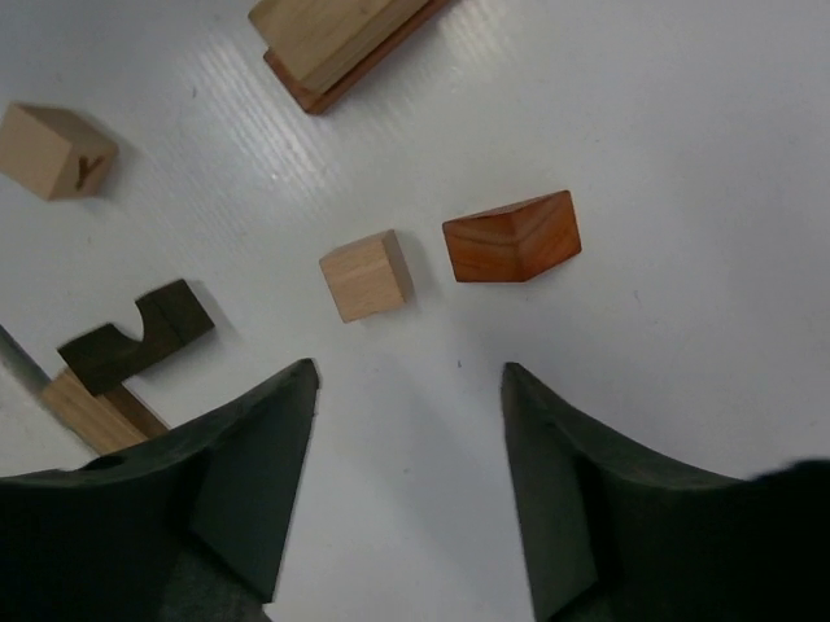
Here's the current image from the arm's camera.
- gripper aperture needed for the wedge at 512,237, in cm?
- 3.1 centimetres
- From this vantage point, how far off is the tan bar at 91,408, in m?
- 0.266 metres
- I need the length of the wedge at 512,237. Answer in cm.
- 5.9 centimetres
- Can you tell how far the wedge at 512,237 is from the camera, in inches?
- 8.1 inches
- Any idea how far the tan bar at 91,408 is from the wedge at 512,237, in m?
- 0.234 metres
